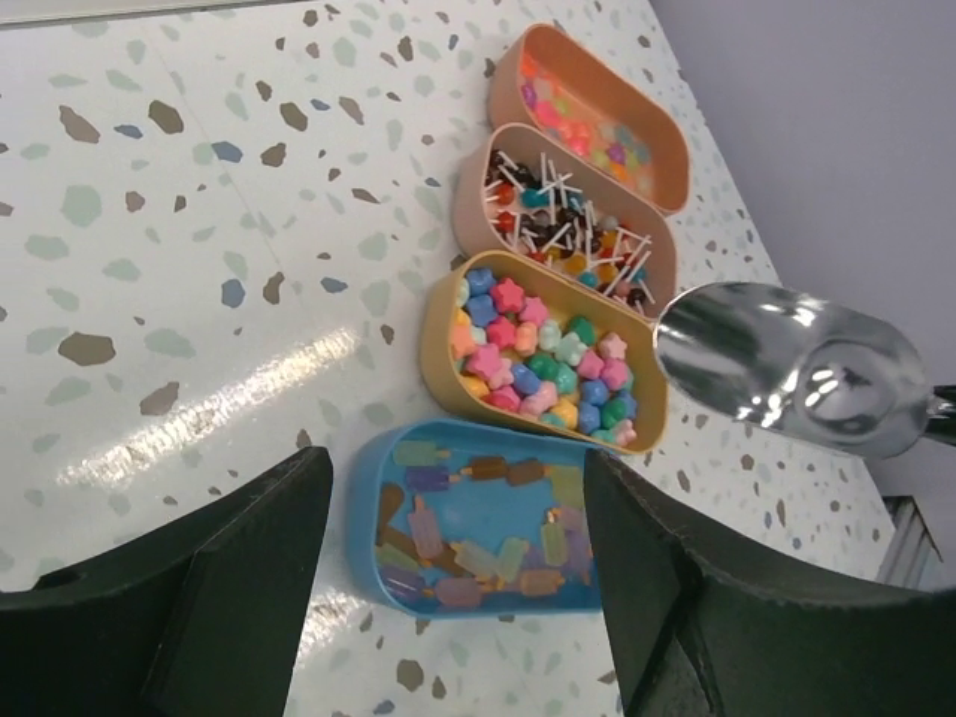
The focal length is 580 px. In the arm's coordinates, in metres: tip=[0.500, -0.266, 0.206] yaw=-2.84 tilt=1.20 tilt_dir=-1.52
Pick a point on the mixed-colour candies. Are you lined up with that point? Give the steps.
Mixed-colour candies: pixel (545, 368)
Going straight down, the gripper lands at: (270, 495)
Error right in the picture ≈ 0.166 m
Error up in the picture ≈ 0.088 m
Picture right, in the arm's axes = (cos(yaw), sin(yaw)) = (cos(-2.84), sin(-2.84)) = (-0.955, -0.297)
Picture up, in the arm's axes = (-sin(yaw), cos(yaw)) = (0.297, -0.955)
Move = error right · picture right + error up · picture up = 0.166 · (-0.955, -0.297) + 0.088 · (0.297, -0.955) = (-0.132, -0.133) m
New position = tip + move = (0.500, -0.266) + (-0.132, -0.133) = (0.368, -0.399) m
Length of the move = √((-0.132)² + (-0.133)²) = 0.187 m
Lined up (within 0.02 m)? 0.187 ≥ 0.02, so no
